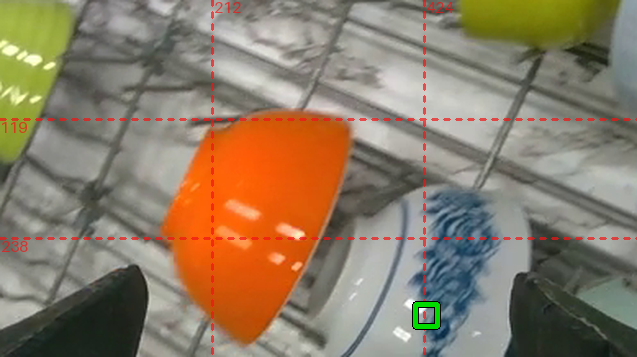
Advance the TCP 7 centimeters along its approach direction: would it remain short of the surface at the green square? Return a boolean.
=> False
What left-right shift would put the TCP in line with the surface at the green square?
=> 3.3 centimeters right
